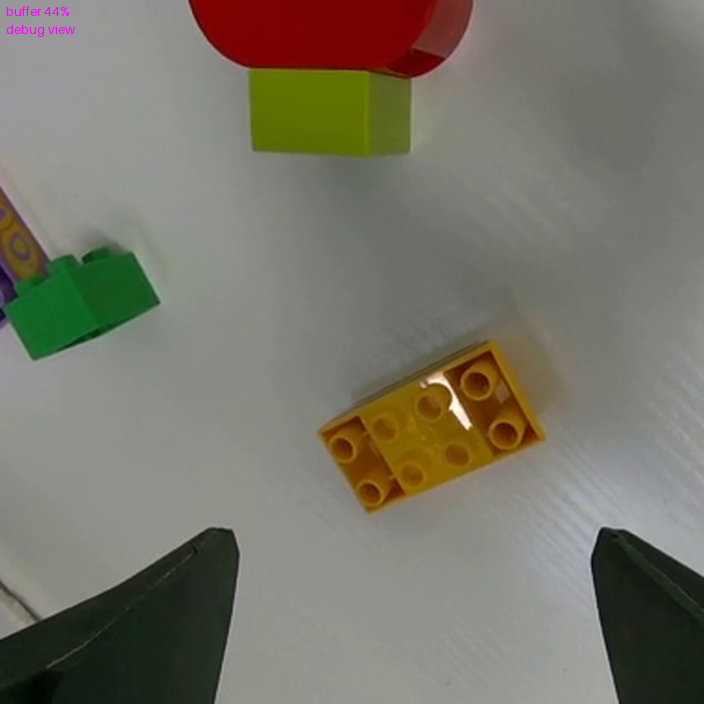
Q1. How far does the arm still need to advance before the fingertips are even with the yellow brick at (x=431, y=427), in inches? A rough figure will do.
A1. 2 inches

